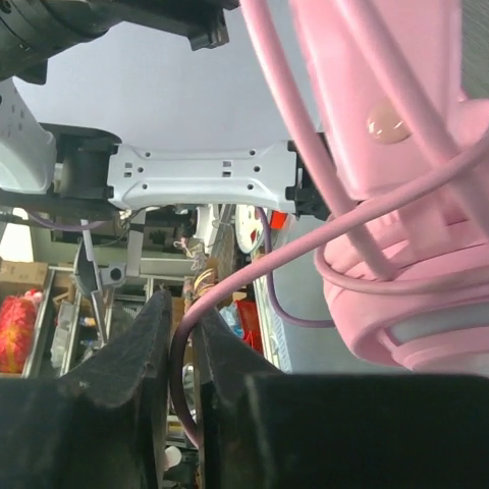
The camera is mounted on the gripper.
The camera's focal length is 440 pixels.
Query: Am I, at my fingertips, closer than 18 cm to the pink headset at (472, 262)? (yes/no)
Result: Yes
